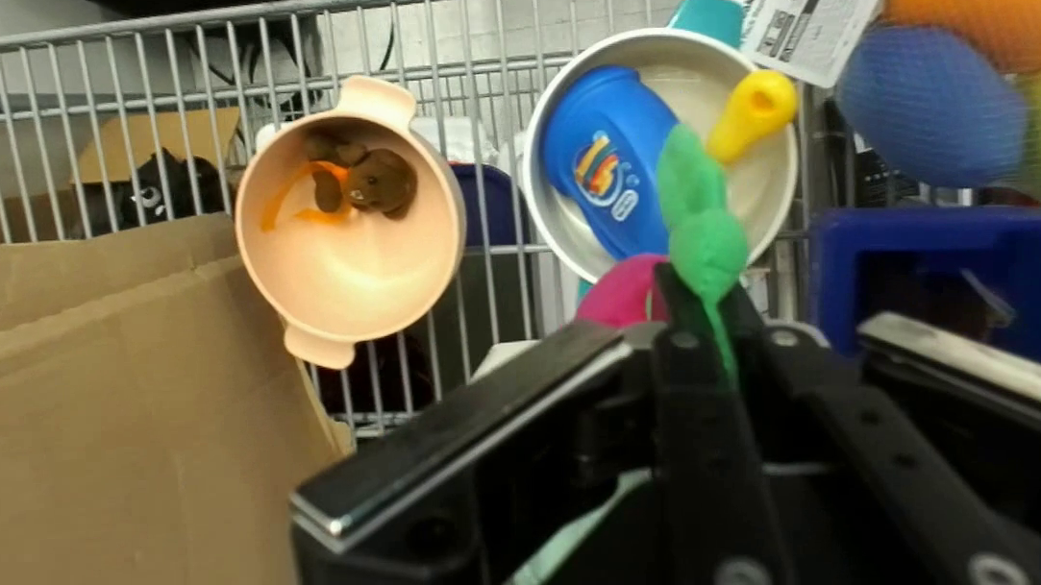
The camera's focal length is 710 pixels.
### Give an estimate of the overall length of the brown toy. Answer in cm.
5.5 centimetres.

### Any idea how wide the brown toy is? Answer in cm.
3.3 centimetres.

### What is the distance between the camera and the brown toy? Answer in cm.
36.8 centimetres.

